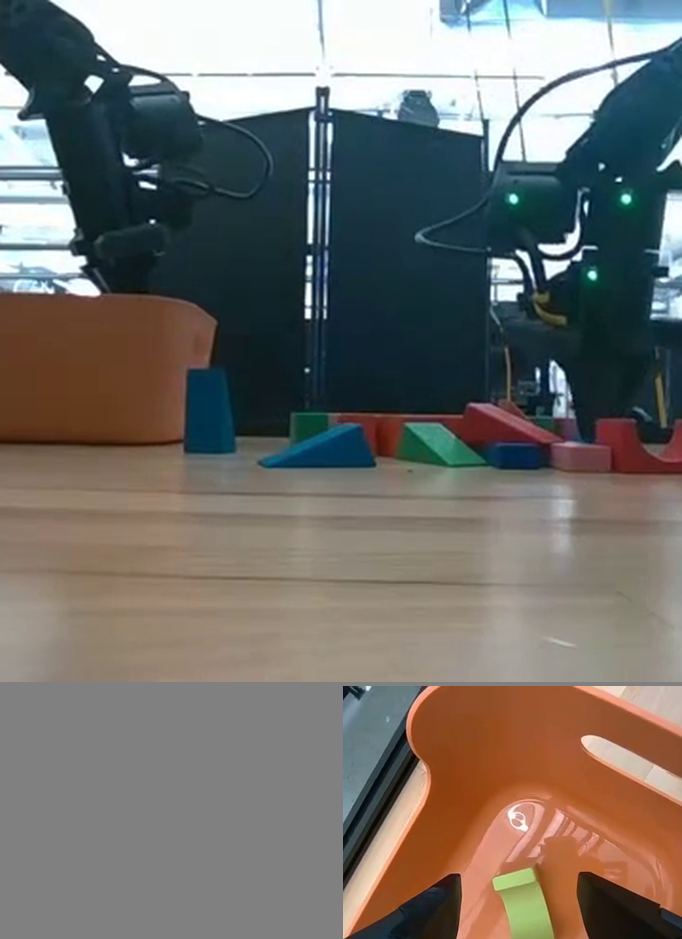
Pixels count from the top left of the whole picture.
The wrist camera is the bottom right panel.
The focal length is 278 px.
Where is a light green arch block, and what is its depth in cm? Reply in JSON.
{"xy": [525, 915], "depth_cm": 19.1}
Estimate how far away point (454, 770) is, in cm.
15.1
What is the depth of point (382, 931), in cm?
6.3
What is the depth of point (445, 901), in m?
0.083
